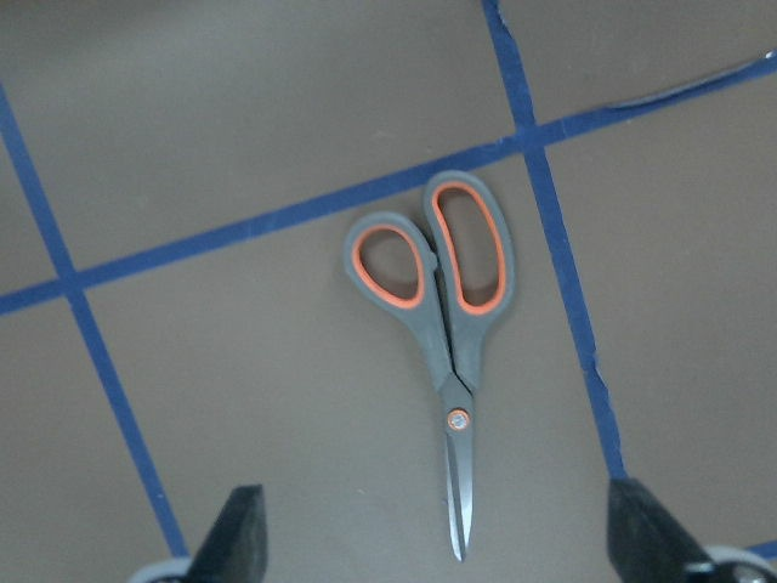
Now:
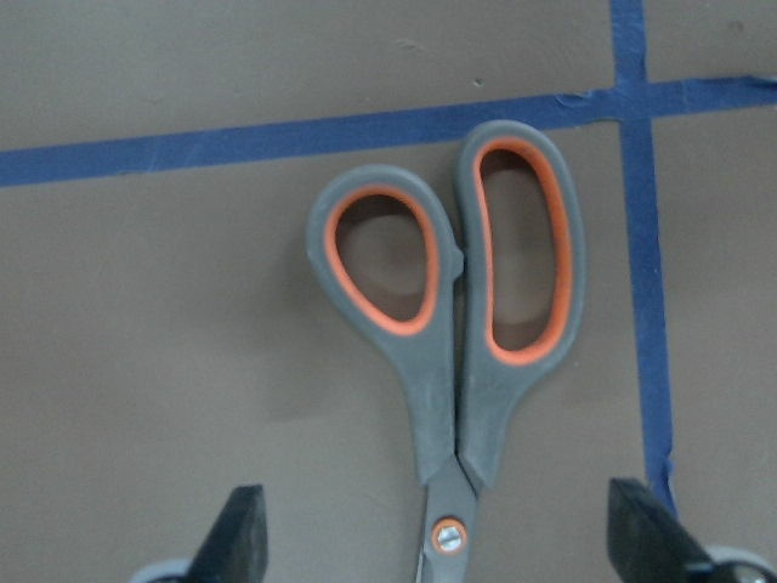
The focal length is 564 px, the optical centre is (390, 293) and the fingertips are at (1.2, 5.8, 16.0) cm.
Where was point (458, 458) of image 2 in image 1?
[455, 373]
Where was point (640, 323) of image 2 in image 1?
[560, 274]
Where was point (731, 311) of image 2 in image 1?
[620, 256]
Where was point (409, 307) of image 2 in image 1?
[411, 291]
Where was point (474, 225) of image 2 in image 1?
[439, 237]
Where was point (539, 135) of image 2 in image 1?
[469, 176]
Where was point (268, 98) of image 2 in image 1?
[307, 184]
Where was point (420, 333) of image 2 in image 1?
[418, 305]
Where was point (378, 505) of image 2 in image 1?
[414, 408]
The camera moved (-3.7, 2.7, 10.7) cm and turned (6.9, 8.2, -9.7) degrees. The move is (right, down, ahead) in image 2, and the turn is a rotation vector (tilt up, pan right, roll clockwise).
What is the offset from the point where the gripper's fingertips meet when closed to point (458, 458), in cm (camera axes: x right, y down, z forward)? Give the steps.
Same point in image 1: (455, 373)
Lens distortion: small
With the camera's turn undone = (455, 373) rotated by (-6.9, -8.2, 9.7) degrees = (354, 446)
Parallax in x = 354 - 458 = -104 px
Pixels from centre = 354 - 390 = -36 px
Depth = (focal length * move right - pixels from centre * move ahead) / parallax = (564 * (-3.7) - (-36) * 10.7) / (-104) = (-2086.8 - (-385.2)) / (-104) = -1701.6 / (-104) = 16.4 cm
Right of the camera = (x - centre x) * depth / focal length = (458 - 390) * 16.4 / 564 = 2.0 cm
Down from the camera = (y - centre y) * depth / focal length = (458 - 293) * 16.4 / 564 = 4.8 cm
From the fingertips = (right, down, depth) - fingertips = (2.0, 4.8, 16.4) - (1.2, 5.8, 16.0) = (0.8, -1.0, 0.4) cm
Would the fingertips close on that exact spot? yes
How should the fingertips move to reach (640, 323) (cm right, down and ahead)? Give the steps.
Same point in image 1: (560, 274)
Lens distortion: small
With the camera's turn undone = (560, 274) rotated by (-6.9, -8.2, 9.7) degrees = (471, 363)
Parallax in x = 471 - 640 = -169 px
Pixels from centre = 471 - 390 = 81 px
Depth = (focal length * move right - pixels from centre * move ahead) / parallax = (564 * (-3.7) - 81 * 10.7) / (-169) = (-2086.8 - 866.7) / (-169) = -2953.5 / (-169) = 17.5 cm
Right of the camera = (x - centre x) * depth / focal length = (640 - 390) * 17.5 / 564 = 7.8 cm
Down from the camera = (y - centre y) * depth / focal length = (323 - 293) * 17.5 / 564 = 0.9 cm
From the fingertips = (right, down, depth) - fingertips = (7.8, 0.9, 17.5) - (1.2, 5.8, 16.0) = (6.6, -4.9, 1.5) cm
Would the fingertips close on that exact spot? no
